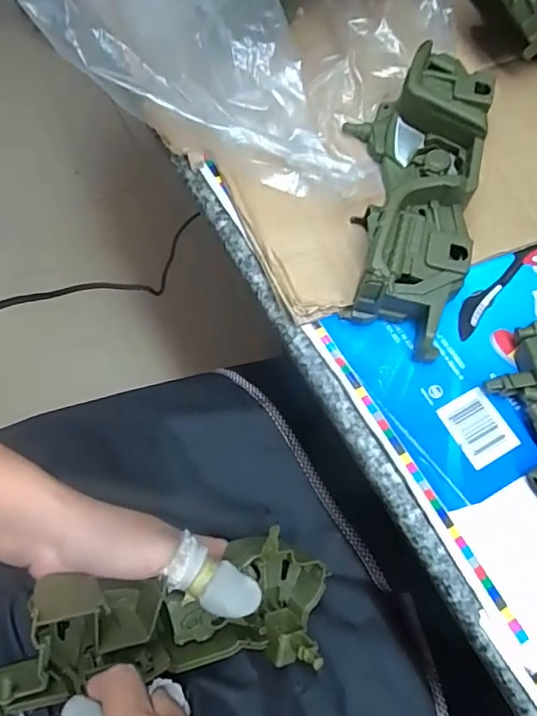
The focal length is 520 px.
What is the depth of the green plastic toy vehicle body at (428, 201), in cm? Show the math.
Edge pixels: (457, 59), (416, 360)
Actual span ≈ 16.9 cm
Span in pixels = √((457 - 416)² + (360 - 59)²) = 304 px
Depth = focal length × actual span / span in pixels = 520 × 16.9 / 304 = 28.9 cm
